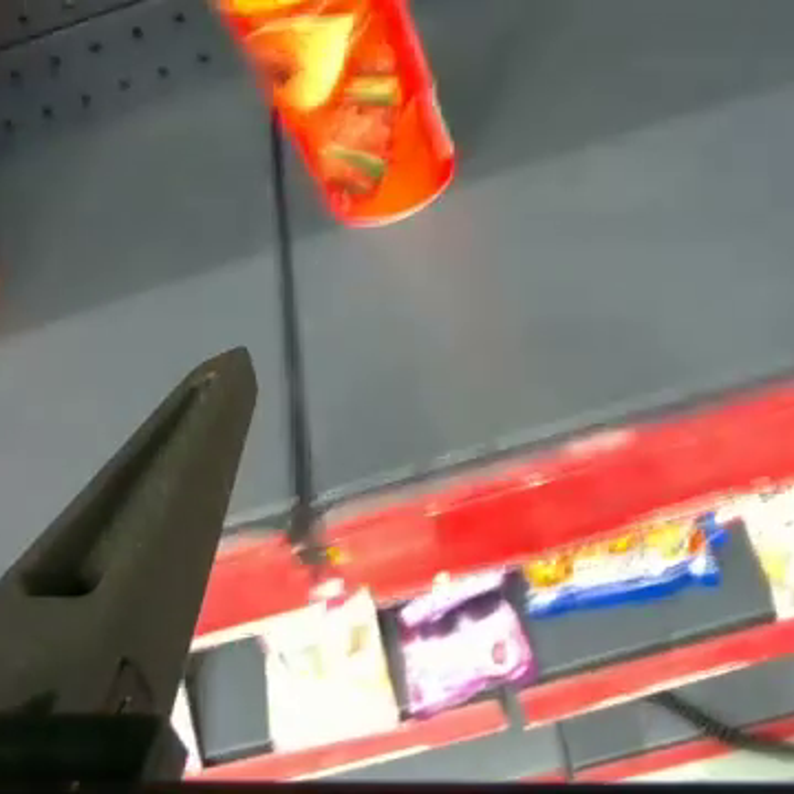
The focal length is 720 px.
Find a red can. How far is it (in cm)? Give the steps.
Pixel: (342, 100)
Edge pixels: (283, 124), (422, 46)
Apparent size = √((422 - 283)² + (124 - 46)²) = 159 px
Actual size ≈ 6.5 cm
Depth = focal length × actual size / apparent size = 720 × 6.5 / 159 = 29.4 cm
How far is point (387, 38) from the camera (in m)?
0.273
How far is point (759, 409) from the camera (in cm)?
25.7
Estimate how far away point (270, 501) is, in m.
0.275
